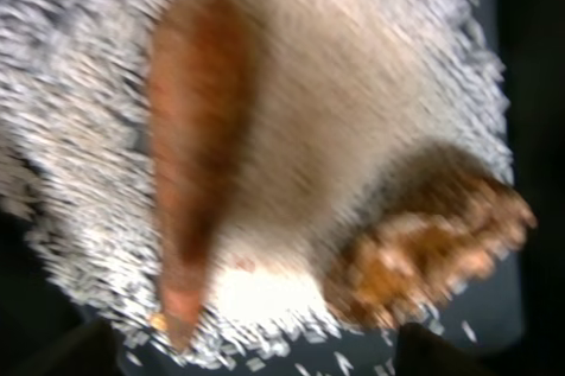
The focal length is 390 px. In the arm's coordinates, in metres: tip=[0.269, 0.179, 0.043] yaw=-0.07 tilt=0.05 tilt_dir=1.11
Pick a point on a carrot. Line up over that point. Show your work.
Carrot: pixel (201, 71)
Going straight down, the gripper lands at: (251, 244)
Offset right in the image: about -0.012 m
Offset up in the image: about 0.061 m
Image right, in the arm's axes = (cos(yaw), sin(yaw)) = (cos(-0.07), sin(-0.07)) = (0.998, -0.070)
Image up, in the arm's axes = (-sin(yaw), cos(yaw)) = (0.070, 0.998)
Move = offset right * image right + offset up * image up = -0.012 * (0.998, -0.070) + 0.061 * (0.070, 0.998) = (-0.008, 0.062) m
Target = tip + move = (0.269, 0.179) + (-0.008, 0.062) = (0.261, 0.241) m
Length of the move = sqrt((-0.008)^2 + 0.062^2) = 0.063 m
Lined up to begin with (within 0.02 m)? 0.063 >= 0.02, so no
